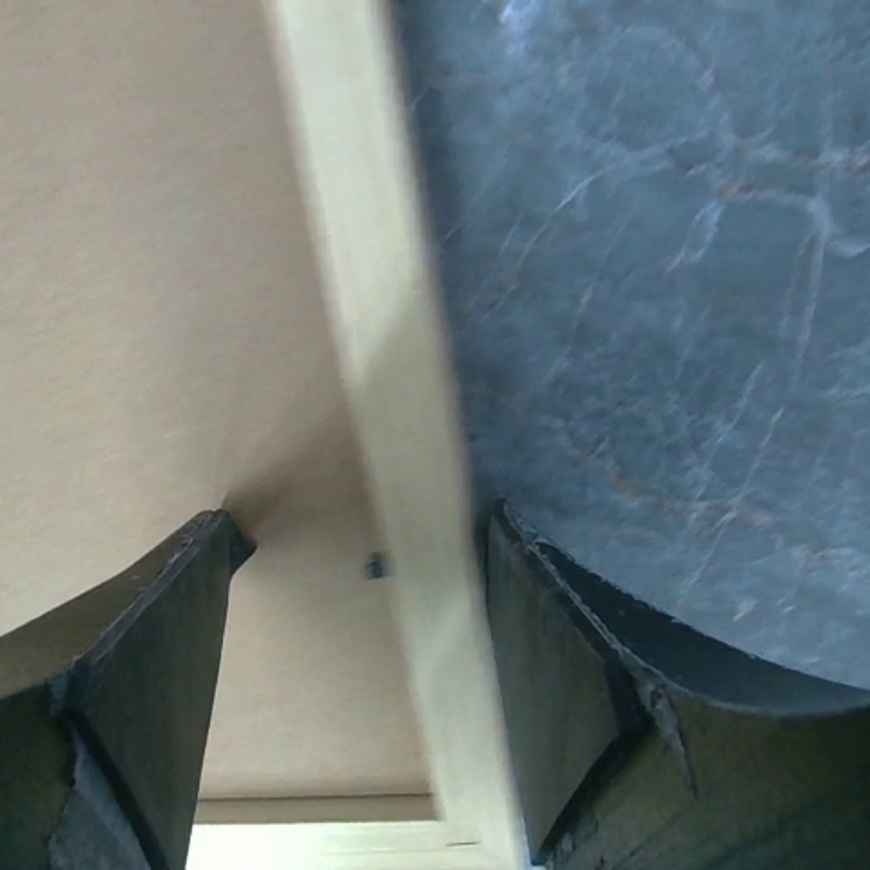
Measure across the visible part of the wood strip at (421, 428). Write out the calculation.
Real size ≈ 1.9 cm
Endpoints: (359, 440), (457, 422)
Apparent size = √((457 − 359)² + (440 − 422)²) = 100 px
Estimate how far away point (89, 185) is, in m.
0.139
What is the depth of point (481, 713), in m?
0.164
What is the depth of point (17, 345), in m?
0.152
